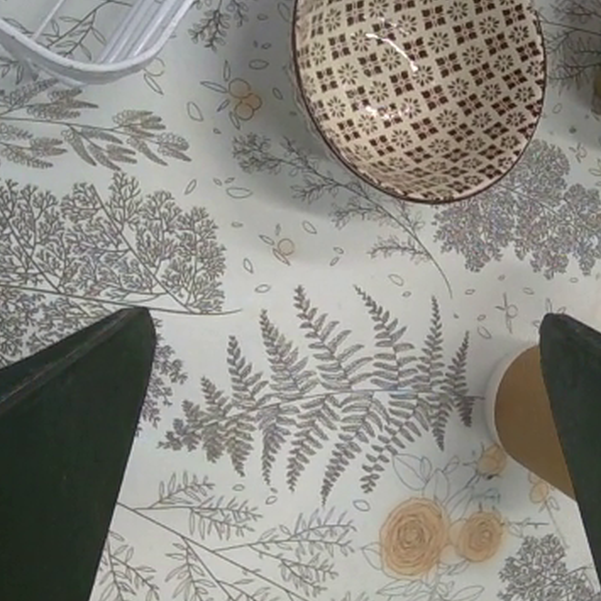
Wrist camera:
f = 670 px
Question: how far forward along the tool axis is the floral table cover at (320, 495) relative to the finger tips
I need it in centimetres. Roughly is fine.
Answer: Along the gripper's pointing direction, the floral table cover at (320, 495) lies ahead of the fingertips by 3 centimetres.

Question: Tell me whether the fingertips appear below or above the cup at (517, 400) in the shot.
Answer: In the shot, the fingertips are above the cup at (517, 400).

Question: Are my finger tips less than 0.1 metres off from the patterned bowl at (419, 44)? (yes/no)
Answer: no

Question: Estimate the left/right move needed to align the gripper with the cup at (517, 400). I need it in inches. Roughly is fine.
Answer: The left-right offset of the cup at (517, 400) with respect to the end effector is 3 inches right.

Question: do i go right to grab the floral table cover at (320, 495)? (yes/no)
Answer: no

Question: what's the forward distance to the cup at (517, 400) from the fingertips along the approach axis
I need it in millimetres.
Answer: The remaining forward travel before the fingers are even with the cup at (517, 400) is 65 millimetres.

